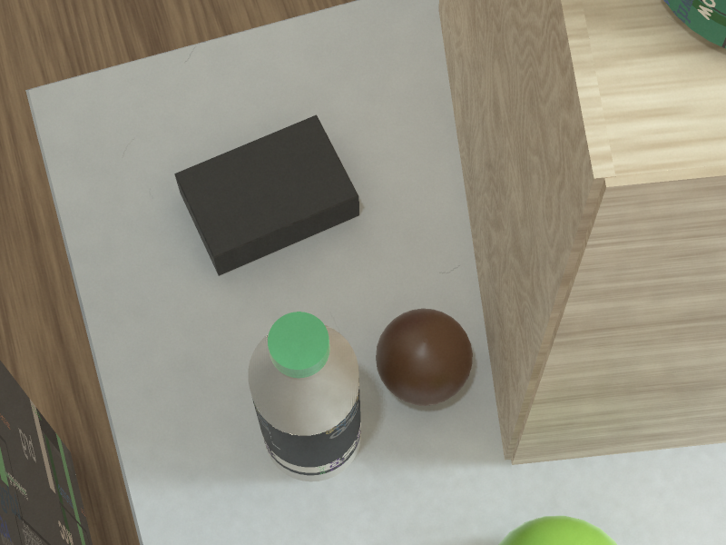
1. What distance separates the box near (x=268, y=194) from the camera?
0.865 metres.
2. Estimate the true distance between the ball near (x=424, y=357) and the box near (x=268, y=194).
0.150 metres.
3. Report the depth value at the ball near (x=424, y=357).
0.796 metres.
